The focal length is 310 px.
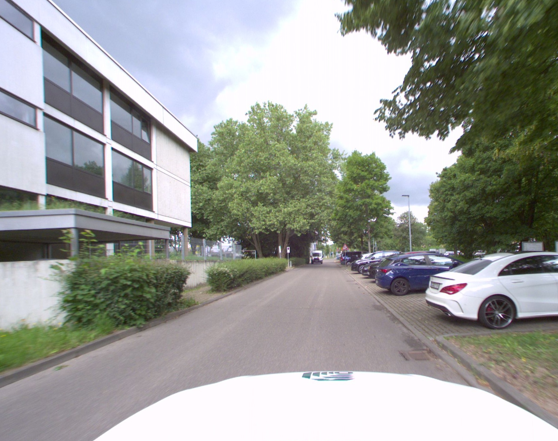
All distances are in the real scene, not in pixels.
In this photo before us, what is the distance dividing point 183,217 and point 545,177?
80.8 feet

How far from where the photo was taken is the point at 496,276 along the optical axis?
5423mm

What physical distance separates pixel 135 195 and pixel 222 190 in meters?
23.3

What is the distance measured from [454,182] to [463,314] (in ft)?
82.6

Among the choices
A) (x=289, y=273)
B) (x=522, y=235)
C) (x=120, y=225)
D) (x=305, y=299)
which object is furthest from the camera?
(x=289, y=273)

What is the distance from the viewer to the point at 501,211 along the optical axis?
803 inches

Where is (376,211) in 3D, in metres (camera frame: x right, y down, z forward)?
(8.87, -0.77, 27.10)

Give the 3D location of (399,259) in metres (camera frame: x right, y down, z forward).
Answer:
(4.40, 1.40, 10.73)

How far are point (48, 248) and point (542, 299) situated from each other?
13550 mm

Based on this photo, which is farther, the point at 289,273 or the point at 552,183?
the point at 289,273

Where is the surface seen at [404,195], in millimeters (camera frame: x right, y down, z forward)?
(10480, -2036, 24891)

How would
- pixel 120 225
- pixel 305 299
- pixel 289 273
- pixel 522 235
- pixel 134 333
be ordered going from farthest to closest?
pixel 289 273 > pixel 522 235 > pixel 305 299 > pixel 120 225 > pixel 134 333

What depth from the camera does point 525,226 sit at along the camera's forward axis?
812 inches

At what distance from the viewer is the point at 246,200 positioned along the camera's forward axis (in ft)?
142

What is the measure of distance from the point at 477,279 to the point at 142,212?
1591 cm

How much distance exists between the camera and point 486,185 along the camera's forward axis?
67.9 ft

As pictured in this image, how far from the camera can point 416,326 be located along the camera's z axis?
5.88m

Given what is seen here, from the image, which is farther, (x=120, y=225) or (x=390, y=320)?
(x=120, y=225)

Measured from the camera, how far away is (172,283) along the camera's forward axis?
27.9 feet

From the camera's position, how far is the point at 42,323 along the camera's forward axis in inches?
265

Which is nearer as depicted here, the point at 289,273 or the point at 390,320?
the point at 390,320

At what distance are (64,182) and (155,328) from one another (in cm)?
836

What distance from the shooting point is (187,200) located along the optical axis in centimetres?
2264
